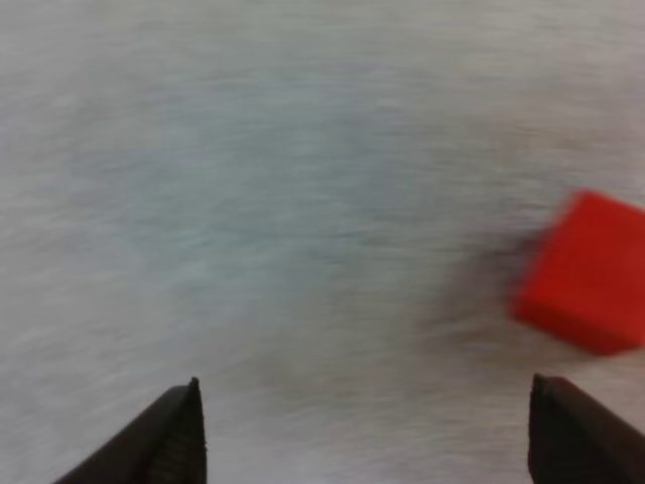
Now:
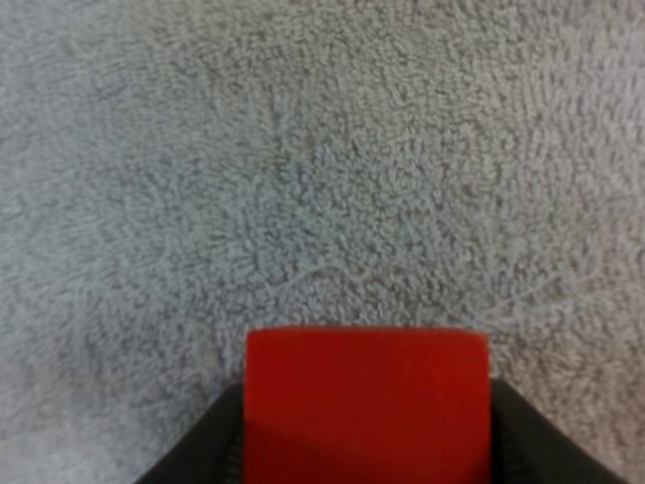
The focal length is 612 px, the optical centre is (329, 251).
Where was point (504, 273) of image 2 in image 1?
out of view
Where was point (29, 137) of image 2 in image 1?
[426, 85]
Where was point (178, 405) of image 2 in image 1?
[467, 255]
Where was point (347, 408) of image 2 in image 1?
[621, 242]
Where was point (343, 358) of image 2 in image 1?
[625, 218]
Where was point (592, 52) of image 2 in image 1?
out of view
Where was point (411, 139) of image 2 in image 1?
out of view
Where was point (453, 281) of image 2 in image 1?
out of view
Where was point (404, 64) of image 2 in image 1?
out of view
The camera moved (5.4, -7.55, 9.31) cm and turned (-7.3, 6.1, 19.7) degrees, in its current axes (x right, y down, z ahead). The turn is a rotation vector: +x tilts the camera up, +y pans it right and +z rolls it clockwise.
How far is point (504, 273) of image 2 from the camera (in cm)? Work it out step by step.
Same point in image 1: out of view, so can't triangulate
Depth ≈ 13.7 cm
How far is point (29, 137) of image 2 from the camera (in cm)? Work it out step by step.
Same point in image 1: (426, 85)
Lens distortion: small
With the camera's turn undone = (426, 85) rotated by (7.3, -6.1, -19.7) degrees = (287, -13)
Parallax in x = 287 - 29 = 258 px
Pixels from centre = 287 - 329 = -42 px
Depth = (focal length * move right - pixels from centre * move ahead) / parallax = (612 * 5.4 - (-42) * 9.31) / 258 = (3304.8 - (-391.02)) / 258 = 3695.82 / 258 = 14.3 cm
